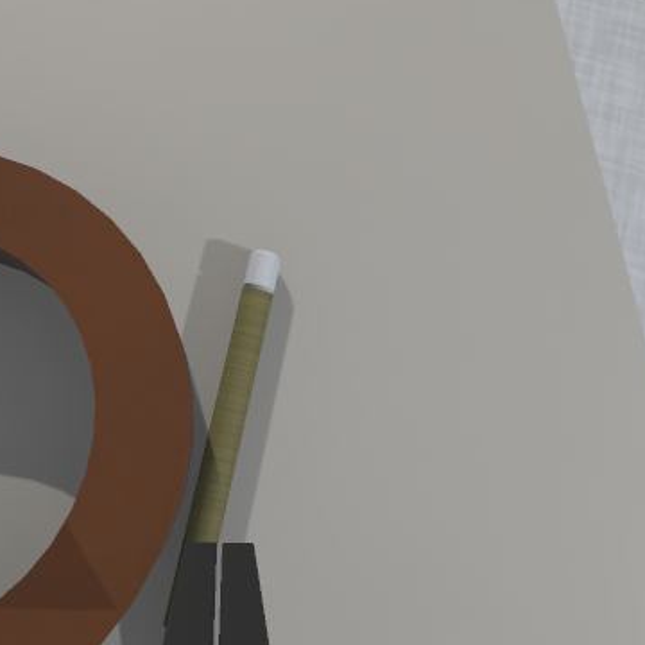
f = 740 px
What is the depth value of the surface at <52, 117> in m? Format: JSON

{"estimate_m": 0.184}

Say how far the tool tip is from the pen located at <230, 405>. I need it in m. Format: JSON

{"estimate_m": 0.046}

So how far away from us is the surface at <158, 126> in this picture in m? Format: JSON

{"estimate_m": 0.184}

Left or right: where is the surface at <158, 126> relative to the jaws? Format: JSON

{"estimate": "left"}

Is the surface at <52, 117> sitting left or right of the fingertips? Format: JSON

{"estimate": "left"}

